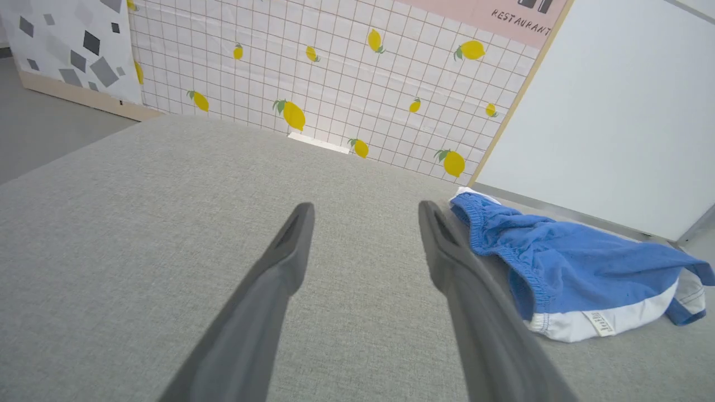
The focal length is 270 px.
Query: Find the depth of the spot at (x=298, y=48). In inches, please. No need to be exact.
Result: Around 32 in.
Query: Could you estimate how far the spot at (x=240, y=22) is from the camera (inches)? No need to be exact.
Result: Depth: 31 in.
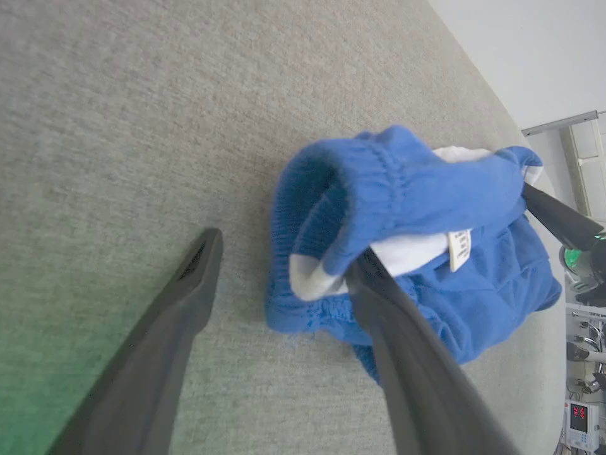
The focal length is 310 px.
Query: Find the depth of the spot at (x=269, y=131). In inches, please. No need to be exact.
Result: Around 4 in.
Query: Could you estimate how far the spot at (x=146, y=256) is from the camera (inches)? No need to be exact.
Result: Depth: 3 in.
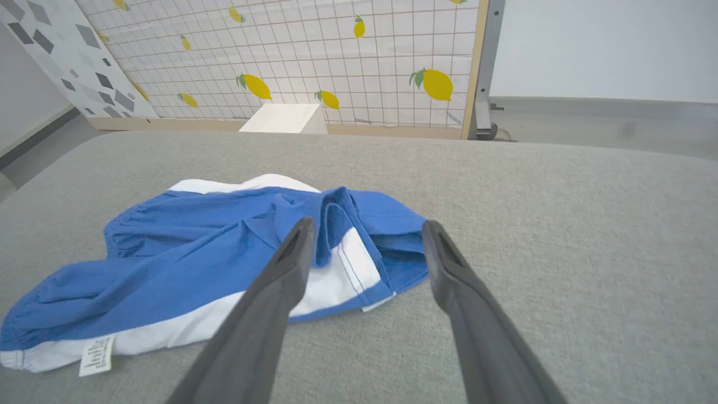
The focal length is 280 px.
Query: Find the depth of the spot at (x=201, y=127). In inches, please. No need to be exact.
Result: Around 45 in.
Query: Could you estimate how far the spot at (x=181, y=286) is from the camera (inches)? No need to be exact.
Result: Depth: 8 in.
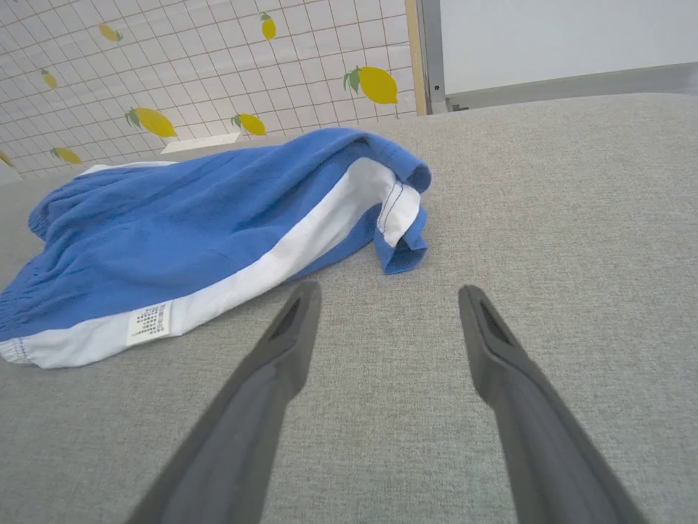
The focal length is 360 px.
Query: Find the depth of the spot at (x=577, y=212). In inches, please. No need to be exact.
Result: Around 9 in.
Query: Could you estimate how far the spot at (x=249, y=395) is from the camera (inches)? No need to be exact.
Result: Depth: 3 in.
